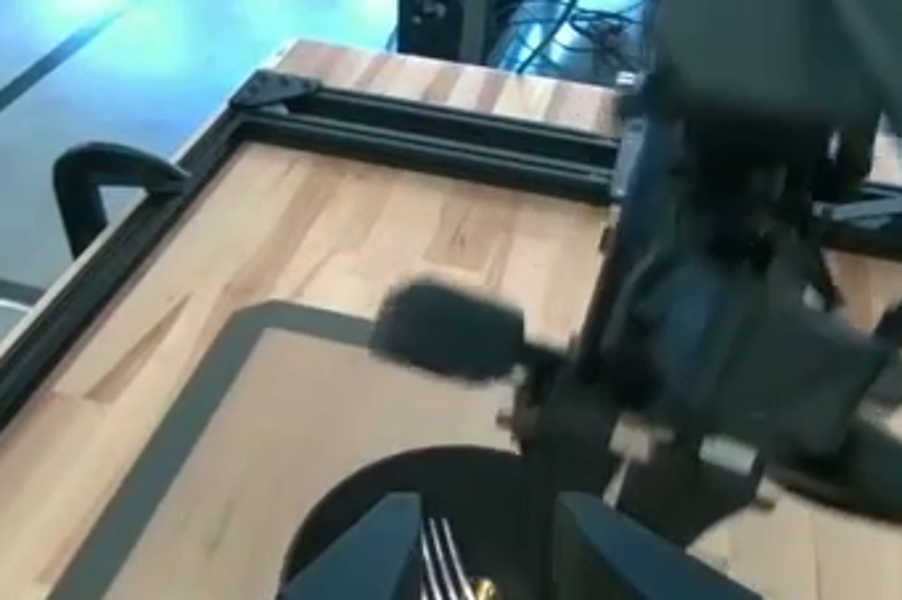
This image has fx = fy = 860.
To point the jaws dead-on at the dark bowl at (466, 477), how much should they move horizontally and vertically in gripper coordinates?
right by 0.5 inches / down by 4.6 inches

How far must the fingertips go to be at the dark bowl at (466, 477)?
11.3 inches

